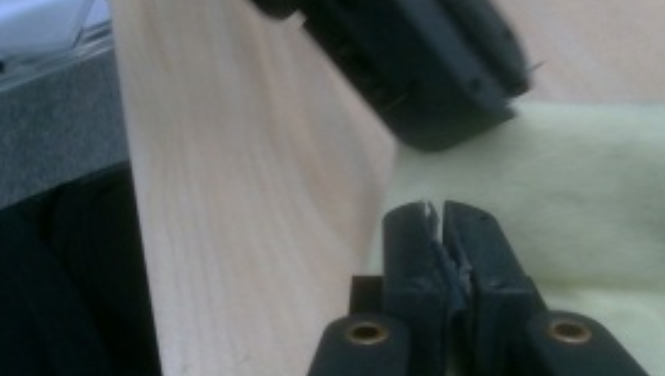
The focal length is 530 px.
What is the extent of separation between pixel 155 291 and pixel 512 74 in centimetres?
10.7

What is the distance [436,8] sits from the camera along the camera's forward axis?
100 millimetres

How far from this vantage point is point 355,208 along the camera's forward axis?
0.488 ft

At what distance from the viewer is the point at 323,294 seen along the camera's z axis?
0.137 metres

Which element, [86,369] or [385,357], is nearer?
[385,357]

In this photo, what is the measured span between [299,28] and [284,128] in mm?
45

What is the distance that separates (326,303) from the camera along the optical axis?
0.444 ft

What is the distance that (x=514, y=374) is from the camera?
6.7cm

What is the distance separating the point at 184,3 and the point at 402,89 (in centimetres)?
13.8

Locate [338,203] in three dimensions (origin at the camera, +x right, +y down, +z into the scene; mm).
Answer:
(2, 5, 151)

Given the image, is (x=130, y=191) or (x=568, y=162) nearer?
(x=568, y=162)

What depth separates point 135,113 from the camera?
0.186 m

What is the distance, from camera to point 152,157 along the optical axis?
17.4cm

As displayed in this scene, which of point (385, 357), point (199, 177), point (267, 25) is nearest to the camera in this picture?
point (385, 357)

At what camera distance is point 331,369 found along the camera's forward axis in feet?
0.190

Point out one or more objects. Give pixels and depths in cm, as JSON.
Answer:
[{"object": "cloth", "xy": [627, 198], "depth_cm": 10.8}]

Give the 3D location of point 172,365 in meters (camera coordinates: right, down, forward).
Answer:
(-0.040, 0.044, 0.135)

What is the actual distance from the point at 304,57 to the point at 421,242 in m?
0.119
